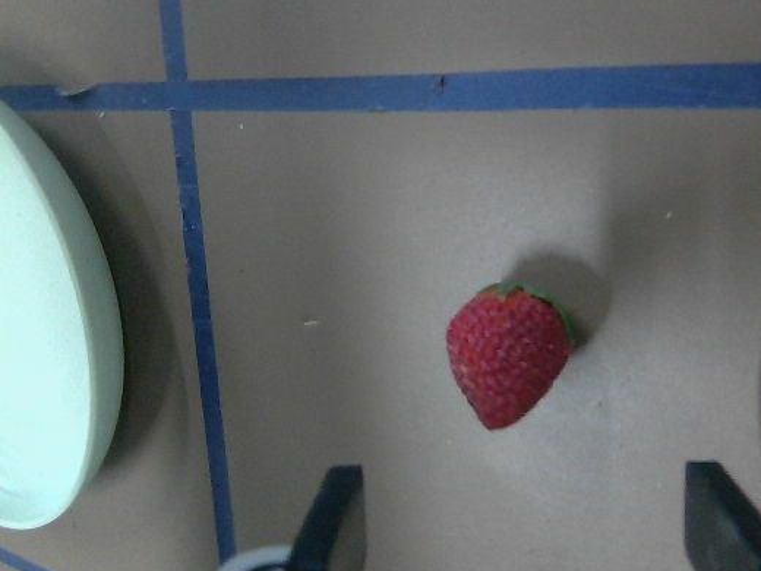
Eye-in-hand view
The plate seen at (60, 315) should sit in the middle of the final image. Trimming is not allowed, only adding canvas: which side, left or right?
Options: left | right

left

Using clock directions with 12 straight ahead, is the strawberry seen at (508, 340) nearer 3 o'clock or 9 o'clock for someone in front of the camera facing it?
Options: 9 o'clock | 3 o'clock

9 o'clock

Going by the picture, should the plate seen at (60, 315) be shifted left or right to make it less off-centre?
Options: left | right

right

